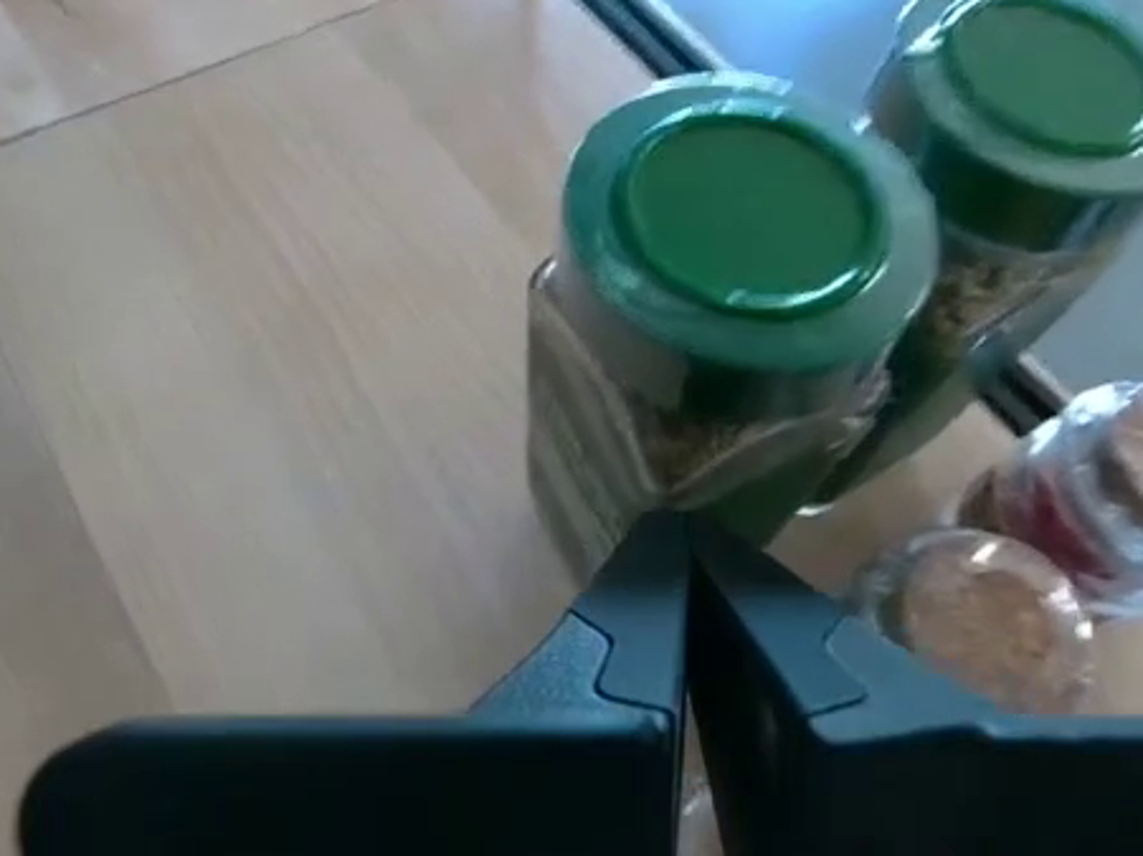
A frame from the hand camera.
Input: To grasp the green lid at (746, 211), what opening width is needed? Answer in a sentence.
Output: My estimate is 1.2 in.
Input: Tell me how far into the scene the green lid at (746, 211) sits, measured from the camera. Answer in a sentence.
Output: The camera is 3.8 in from the green lid at (746, 211).
